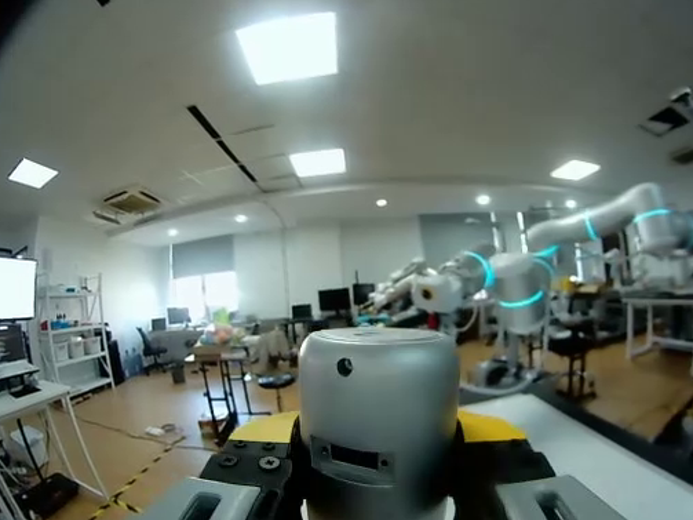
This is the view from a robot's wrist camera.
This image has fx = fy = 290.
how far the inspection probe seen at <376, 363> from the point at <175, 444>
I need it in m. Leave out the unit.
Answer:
2.71
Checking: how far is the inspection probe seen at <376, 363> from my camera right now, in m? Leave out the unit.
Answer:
0.07
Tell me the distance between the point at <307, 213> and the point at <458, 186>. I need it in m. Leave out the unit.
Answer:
2.47
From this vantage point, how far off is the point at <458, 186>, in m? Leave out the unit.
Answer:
4.09
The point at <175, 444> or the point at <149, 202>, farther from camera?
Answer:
point at <149, 202>
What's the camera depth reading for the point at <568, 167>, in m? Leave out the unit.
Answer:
3.20
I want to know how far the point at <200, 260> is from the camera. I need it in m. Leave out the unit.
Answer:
5.11
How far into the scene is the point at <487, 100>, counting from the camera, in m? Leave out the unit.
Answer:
2.09
